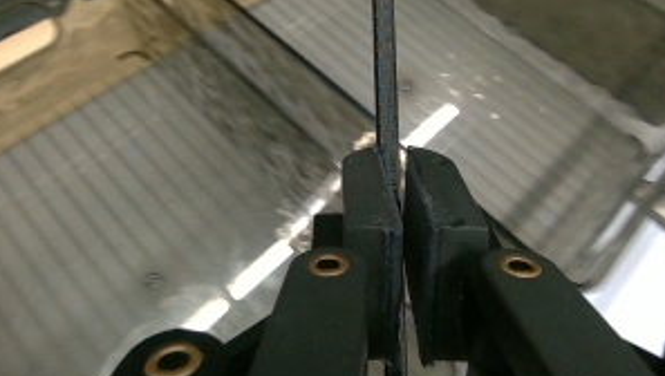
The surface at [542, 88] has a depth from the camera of 292 mm.
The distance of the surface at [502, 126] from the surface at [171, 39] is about 187 mm.
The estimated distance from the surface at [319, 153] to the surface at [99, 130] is 145 mm.
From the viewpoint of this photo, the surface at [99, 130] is 265 mm away.
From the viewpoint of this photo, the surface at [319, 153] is 185 mm away.
